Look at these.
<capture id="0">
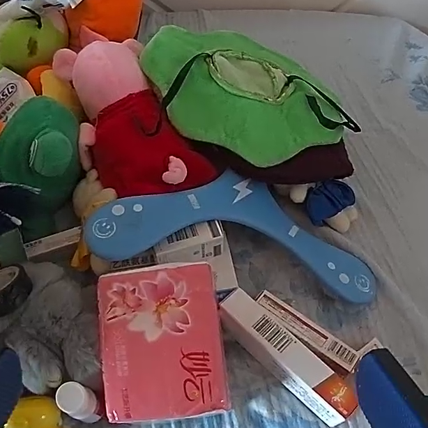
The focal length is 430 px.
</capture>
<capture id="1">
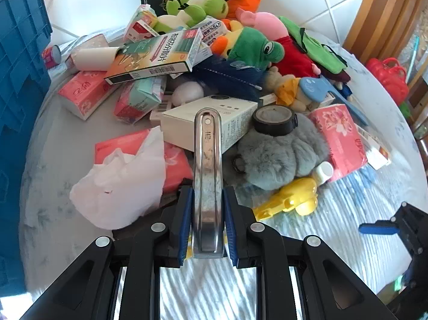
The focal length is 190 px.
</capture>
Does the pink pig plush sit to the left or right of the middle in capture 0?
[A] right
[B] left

[B]

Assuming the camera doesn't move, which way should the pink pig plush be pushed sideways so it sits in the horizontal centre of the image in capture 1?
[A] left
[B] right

[A]

